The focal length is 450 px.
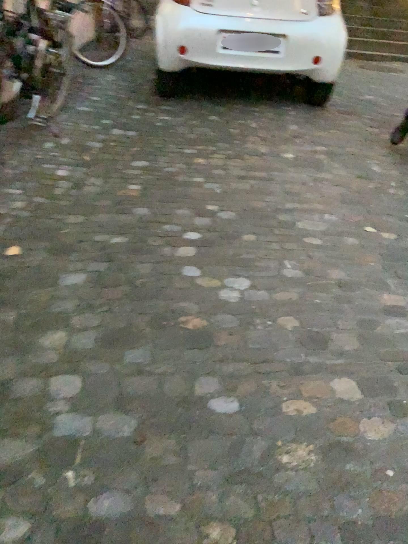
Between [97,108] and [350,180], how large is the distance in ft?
7.56

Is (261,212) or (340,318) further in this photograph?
(261,212)

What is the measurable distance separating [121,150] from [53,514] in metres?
2.50

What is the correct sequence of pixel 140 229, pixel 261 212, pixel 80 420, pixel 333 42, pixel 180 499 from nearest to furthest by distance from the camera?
pixel 180 499, pixel 80 420, pixel 140 229, pixel 261 212, pixel 333 42

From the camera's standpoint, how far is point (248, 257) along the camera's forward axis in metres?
2.08

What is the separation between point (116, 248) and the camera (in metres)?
2.09

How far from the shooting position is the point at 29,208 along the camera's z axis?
93.1 inches

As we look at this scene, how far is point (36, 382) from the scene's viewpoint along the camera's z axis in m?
1.42

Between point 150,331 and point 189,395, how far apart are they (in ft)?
1.05

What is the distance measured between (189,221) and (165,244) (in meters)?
0.27

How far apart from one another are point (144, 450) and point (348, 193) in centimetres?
208

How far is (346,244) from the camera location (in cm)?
223

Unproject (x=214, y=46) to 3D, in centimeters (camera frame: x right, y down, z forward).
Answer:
(10, -186, 383)

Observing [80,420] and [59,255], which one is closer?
[80,420]

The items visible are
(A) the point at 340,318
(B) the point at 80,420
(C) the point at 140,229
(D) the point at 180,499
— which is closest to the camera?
(D) the point at 180,499

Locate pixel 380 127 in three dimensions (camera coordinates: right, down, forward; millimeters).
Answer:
(1578, -1234, 4012)

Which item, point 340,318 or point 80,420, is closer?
point 80,420

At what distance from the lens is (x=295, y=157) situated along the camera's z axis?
3.22m

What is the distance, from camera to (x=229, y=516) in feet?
3.63

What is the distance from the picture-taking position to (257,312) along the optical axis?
1757 millimetres

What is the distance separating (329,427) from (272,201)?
151 cm

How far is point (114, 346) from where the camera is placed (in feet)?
5.14

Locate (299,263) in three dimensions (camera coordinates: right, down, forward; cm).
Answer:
(44, -1, 206)
